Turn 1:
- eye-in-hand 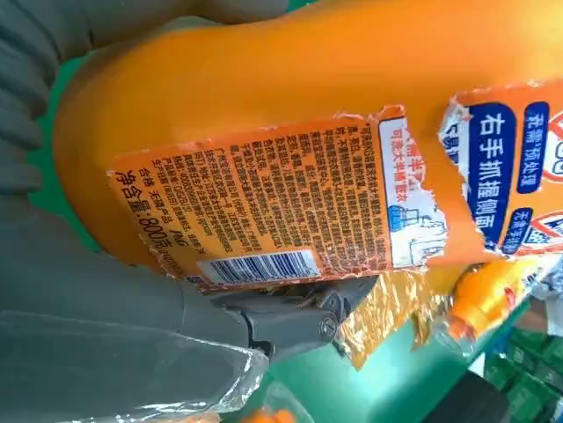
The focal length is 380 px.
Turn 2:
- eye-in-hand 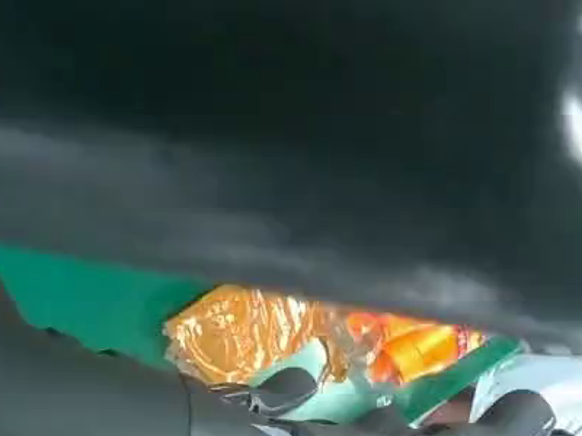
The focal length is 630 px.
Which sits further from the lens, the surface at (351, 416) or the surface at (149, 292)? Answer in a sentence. It would be the surface at (351, 416).
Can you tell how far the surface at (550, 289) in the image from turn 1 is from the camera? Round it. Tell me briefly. Estimated at 1.0 m.
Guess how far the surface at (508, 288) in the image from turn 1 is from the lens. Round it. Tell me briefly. Maybe 0.5 m.
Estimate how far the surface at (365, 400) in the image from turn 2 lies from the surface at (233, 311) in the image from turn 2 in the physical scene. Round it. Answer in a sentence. They're about 0.3 m apart.
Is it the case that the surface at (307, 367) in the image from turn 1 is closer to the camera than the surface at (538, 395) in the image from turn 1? Yep
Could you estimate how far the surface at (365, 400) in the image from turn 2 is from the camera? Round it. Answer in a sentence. It's roughly 0.7 m from the lens.
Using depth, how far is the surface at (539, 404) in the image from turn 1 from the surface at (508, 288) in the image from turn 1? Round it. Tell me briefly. Roughly 2.5 m in a straight line.
